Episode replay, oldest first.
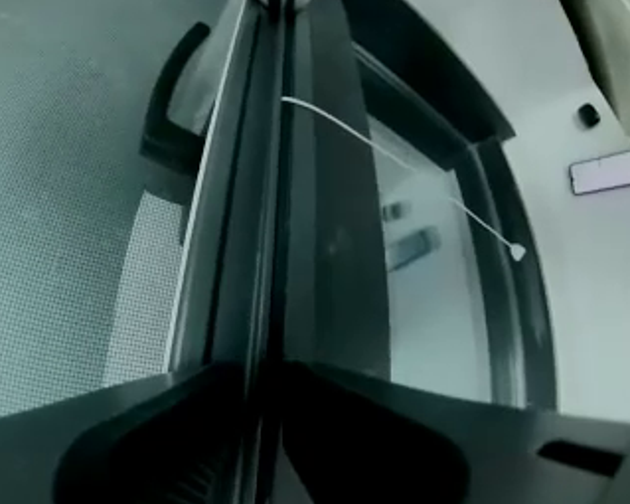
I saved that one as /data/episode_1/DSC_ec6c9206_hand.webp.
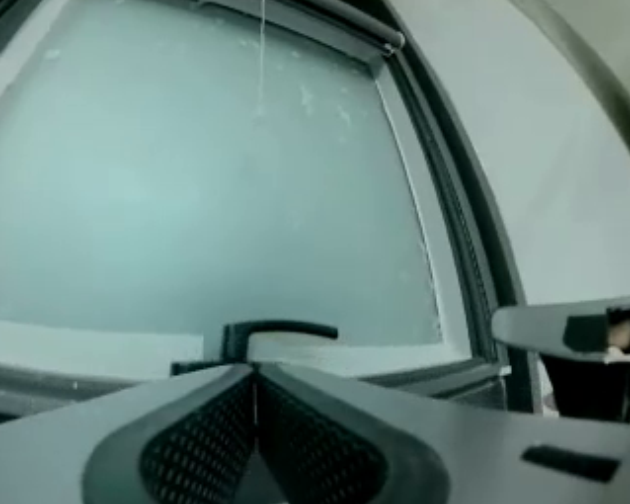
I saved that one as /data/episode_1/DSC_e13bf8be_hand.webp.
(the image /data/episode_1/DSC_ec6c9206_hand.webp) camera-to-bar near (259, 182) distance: 13.1 cm.
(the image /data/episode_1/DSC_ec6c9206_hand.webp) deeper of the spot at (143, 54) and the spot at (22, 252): The spot at (143, 54).
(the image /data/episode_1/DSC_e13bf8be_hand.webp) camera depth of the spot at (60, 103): 26.9 cm.
